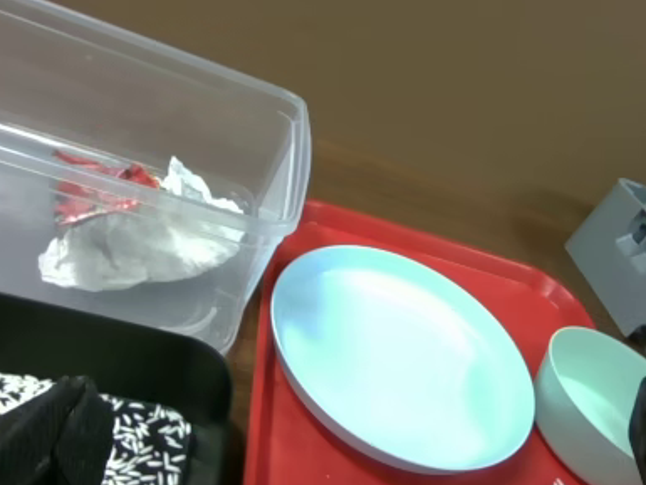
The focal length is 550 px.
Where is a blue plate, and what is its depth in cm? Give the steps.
Pixel: (401, 361)
Opposite edges: (278, 281), (523, 444)
Apparent size = sqrt((523 - 278)**2 + (444 - 281)**2) = 294 px
Real size ~ 17.9 cm
Distance from the camera = focal length * real size / apparent size = 550 * 17.9 / 294 = 33.5 cm
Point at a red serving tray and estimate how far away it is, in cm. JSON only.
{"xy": [309, 477], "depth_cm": 26.8}
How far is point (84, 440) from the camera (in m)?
0.088
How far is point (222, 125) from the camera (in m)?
0.406
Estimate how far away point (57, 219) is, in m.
0.280
